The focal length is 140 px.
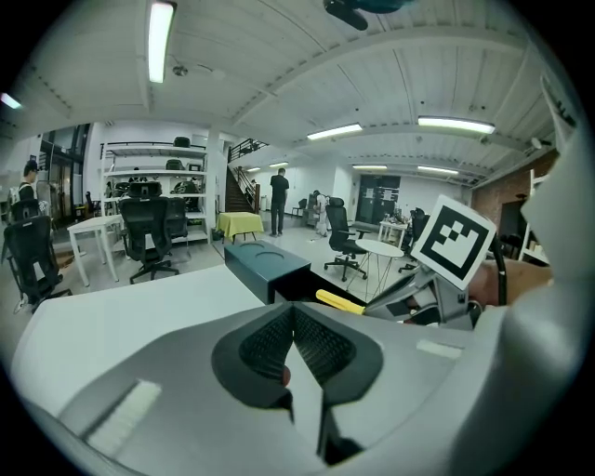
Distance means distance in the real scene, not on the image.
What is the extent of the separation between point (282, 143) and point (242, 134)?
128.0cm

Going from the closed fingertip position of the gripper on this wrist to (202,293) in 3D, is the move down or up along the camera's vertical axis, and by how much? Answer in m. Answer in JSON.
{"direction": "down", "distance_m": 0.095}

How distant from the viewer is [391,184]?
4871 millimetres

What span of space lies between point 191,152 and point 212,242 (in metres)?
1.86

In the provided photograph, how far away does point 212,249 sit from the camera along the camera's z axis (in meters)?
2.44

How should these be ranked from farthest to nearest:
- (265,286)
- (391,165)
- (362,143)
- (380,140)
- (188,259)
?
1. (391,165)
2. (362,143)
3. (380,140)
4. (188,259)
5. (265,286)

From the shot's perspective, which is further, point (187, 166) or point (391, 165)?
point (391, 165)

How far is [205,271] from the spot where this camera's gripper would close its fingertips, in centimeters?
40.6

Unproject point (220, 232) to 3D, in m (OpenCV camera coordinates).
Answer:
(-1.655, -0.049, 2.994)

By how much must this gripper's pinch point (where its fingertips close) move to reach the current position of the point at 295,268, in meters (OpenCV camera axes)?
(-0.004, 0.029, 0.230)

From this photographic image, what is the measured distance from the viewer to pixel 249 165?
19.506 feet

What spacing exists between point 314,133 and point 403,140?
229.1cm

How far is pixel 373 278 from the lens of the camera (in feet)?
6.44

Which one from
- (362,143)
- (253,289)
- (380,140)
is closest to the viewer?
(253,289)

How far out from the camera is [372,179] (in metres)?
5.29

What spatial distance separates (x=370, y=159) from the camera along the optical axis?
4.19 metres

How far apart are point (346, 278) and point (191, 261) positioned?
7.721ft

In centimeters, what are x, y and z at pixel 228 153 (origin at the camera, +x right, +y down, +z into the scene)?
(-358.1, -448.0, 669.1)

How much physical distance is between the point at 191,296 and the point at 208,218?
119.68 inches

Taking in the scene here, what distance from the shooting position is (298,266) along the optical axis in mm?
350

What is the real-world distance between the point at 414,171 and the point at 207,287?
651.6cm

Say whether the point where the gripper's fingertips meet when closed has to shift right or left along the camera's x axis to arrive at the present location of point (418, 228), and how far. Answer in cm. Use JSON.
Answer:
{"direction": "right", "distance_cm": 208.3}

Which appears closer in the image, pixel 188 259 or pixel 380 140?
pixel 188 259

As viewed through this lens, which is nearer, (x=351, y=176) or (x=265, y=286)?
(x=265, y=286)

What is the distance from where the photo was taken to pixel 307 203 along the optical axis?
5.36 meters

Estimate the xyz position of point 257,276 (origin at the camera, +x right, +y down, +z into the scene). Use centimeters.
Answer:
(-8.1, 9.3, 30.2)

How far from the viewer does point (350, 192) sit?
5444 mm
